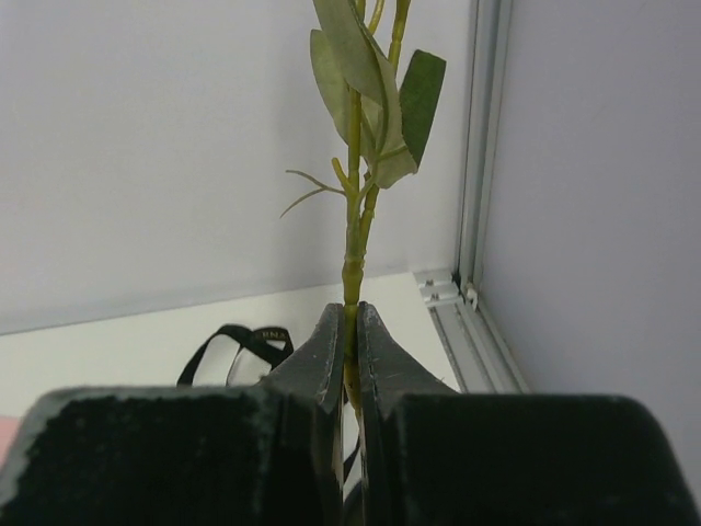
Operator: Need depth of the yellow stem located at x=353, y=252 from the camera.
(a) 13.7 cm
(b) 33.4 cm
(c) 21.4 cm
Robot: (a)
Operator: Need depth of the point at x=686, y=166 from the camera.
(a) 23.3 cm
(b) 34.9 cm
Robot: (a)
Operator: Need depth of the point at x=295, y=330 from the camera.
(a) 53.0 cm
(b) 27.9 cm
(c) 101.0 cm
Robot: (a)
